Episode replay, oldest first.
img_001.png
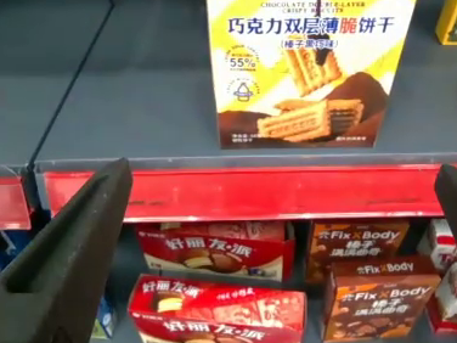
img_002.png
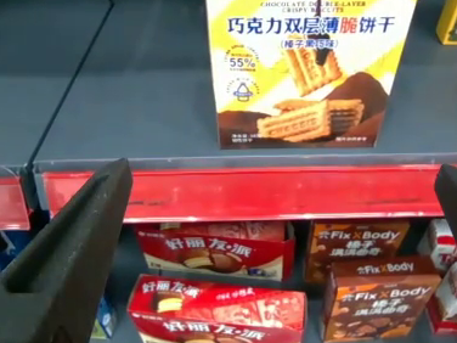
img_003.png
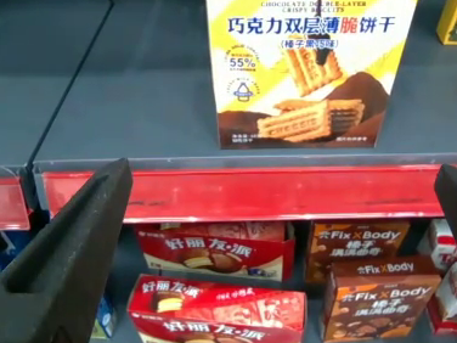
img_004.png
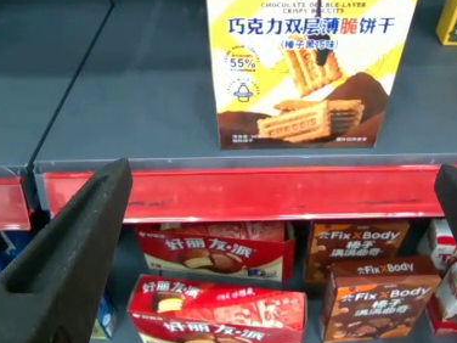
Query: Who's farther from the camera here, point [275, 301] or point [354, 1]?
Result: point [275, 301]
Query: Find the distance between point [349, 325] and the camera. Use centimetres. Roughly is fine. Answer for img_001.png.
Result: 52
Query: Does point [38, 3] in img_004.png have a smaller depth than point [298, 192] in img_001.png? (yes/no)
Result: no
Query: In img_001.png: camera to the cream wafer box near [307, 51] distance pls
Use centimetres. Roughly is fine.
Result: 24
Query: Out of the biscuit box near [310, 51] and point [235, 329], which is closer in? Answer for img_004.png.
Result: biscuit box near [310, 51]
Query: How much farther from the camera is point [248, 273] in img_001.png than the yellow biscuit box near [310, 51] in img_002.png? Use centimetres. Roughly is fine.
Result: 40
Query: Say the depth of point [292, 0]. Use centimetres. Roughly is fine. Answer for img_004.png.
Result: 22
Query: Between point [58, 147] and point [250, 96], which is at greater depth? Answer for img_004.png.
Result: point [58, 147]
